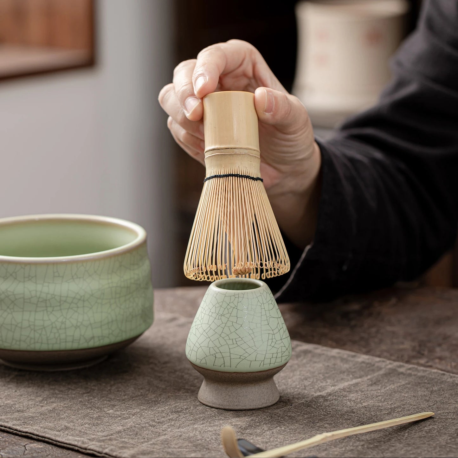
End to end, the bamboo matcha whisk spans about 10.6 cm.
The distance from the bamboo matcha whisk seen at [233, 198] to the celadon whisk holder seen at [238, 345] is 8.3 cm.
Width-wise, the celadon whisk holder comes in at 5.9 cm.
